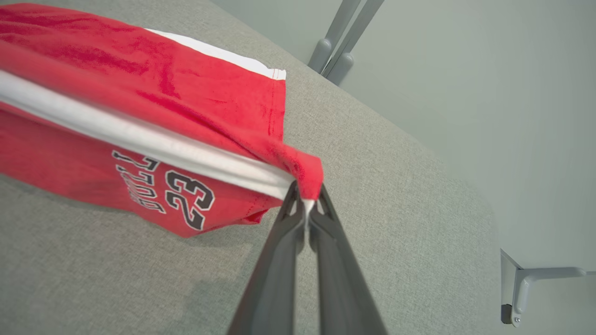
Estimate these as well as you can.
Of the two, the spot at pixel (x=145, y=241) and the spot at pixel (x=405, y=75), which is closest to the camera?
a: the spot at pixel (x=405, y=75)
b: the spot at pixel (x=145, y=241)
b
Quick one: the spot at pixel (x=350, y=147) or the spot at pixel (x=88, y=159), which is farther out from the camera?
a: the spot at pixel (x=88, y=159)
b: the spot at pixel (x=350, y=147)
b
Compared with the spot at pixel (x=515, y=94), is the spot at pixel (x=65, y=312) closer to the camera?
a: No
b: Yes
b
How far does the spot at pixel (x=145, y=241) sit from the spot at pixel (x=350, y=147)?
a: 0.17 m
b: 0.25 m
b
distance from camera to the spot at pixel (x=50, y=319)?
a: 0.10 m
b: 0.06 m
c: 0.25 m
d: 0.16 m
d
